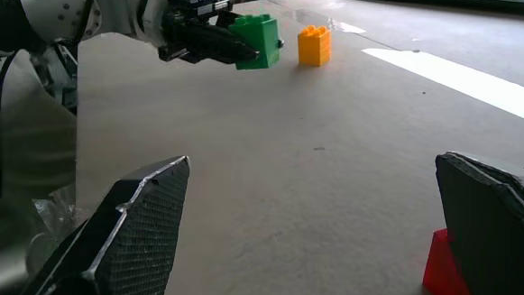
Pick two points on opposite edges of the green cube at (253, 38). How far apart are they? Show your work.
True span: about 4.9 cm
Opposite edges: (252, 16), (256, 68)
Span in the image = sqrt((256 - 252)^2 + (68 - 16)^2) = 52 px
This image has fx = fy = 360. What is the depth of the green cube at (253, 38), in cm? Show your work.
Distance = focal length * true span / span in the image = 360 * 4.9 / 52 = 33.9 cm
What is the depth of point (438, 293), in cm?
17.0
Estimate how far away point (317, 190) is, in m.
0.247
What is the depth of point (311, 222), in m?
0.223
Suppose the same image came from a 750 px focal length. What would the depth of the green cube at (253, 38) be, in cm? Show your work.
Distance = focal length * true span / span in the image = 750 * 4.9 / 52 = 70.7 cm
